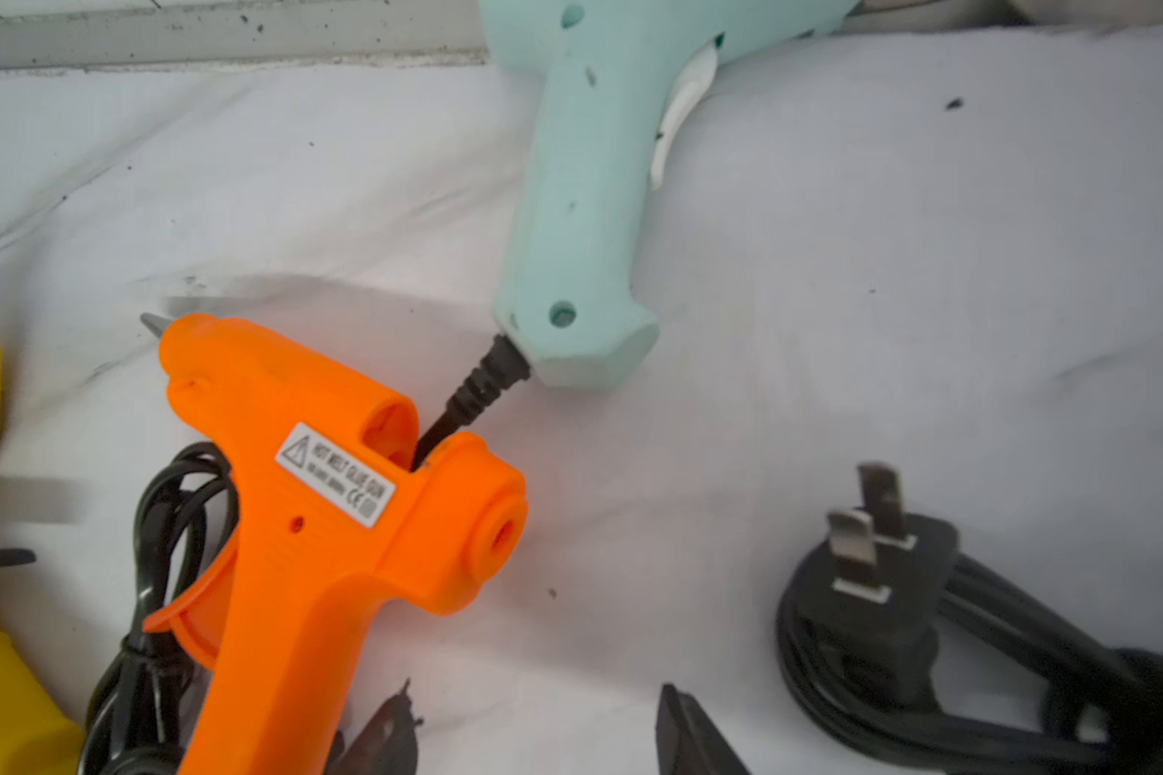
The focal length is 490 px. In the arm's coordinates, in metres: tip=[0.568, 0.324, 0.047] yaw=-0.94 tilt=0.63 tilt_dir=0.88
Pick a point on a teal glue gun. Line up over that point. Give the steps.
Teal glue gun: at (629, 59)
Where the gripper would land: (560, 684)
Offset right in the picture ≈ 0.019 m
Offset up in the picture ≈ 0.127 m
Picture right, in the arm's axes = (cos(yaw), sin(yaw)) = (cos(-0.94), sin(-0.94)) = (0.590, -0.808)
Picture up, in the arm's axes = (-sin(yaw), cos(yaw)) = (0.808, 0.590)
Move = offset right × picture right + offset up × picture up = 0.019 × (0.590, -0.808) + 0.127 × (0.808, 0.590) = (0.114, 0.060) m
Goal = tip + move = (0.568, 0.324) + (0.114, 0.060) = (0.682, 0.384) m
Length of the move = √(0.114² + 0.060²) = 0.129 m
Already lined up (within 0.02 m)? 0.129 ≥ 0.02, so no
